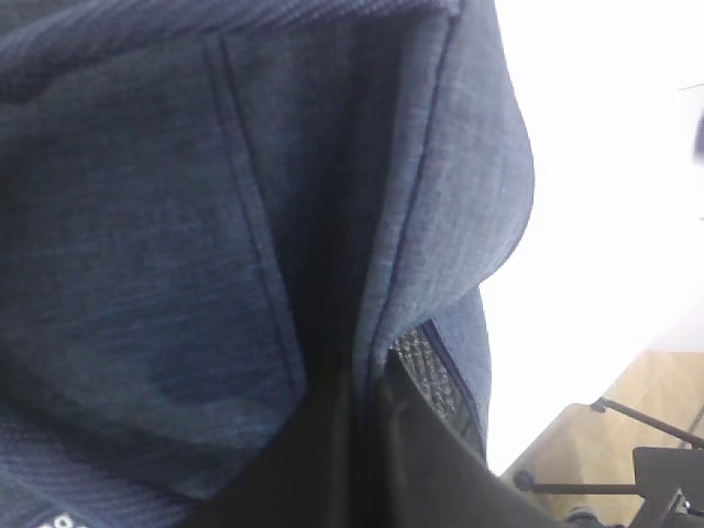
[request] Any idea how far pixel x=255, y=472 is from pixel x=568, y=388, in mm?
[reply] 494
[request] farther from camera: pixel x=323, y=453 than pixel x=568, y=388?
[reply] nope
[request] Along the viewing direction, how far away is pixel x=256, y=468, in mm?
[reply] 74
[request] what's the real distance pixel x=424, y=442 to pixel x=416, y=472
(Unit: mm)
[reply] 8
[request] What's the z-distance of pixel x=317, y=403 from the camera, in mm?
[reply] 92
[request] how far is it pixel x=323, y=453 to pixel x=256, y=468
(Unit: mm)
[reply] 10
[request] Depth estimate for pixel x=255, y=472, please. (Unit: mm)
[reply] 73
